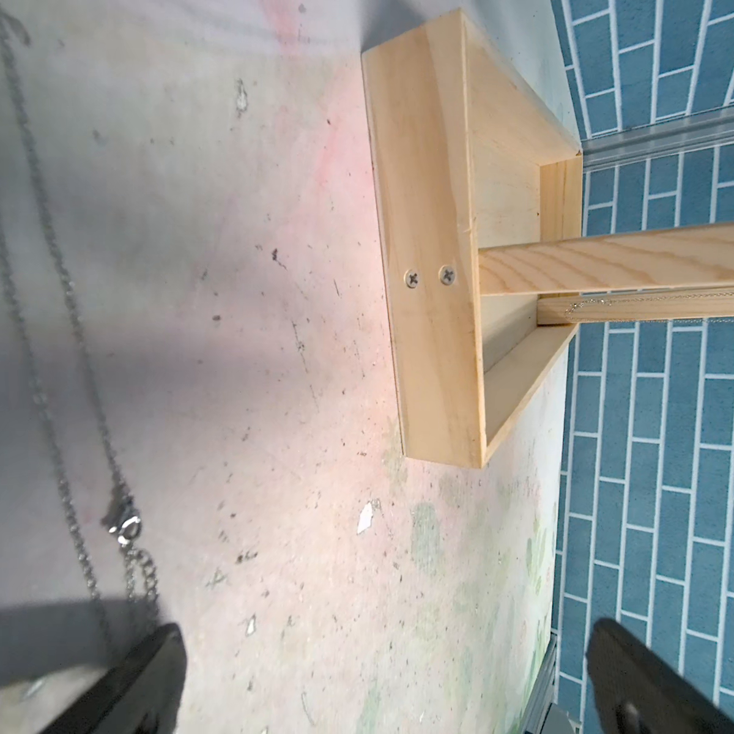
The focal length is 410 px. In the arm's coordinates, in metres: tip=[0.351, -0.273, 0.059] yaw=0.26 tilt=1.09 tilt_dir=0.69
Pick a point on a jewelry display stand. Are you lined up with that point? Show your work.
Jewelry display stand: pixel (440, 190)
Where the gripper would land if lowered straight down: (247, 574)
Error right in the image ≈ 0.064 m
Error up in the image ≈ 0.113 m
Image right, in the arm's axes = (cos(yaw), sin(yaw)) = (cos(0.26), sin(0.26)) = (0.966, 0.257)
Image up, in the arm's axes = (-sin(yaw), cos(yaw)) = (-0.257, 0.966)
Move = error right · image right + error up · image up = 0.064 · (0.966, 0.257) + 0.113 · (-0.257, 0.966) = (0.033, 0.126) m
Target = tip + move = (0.351, -0.273) + (0.033, 0.126) = (0.384, -0.147) m
Distance to move = √(0.033² + 0.126²) = 0.130 m
Lined up (within 0.02 m)? 0.130 ≥ 0.02, so no
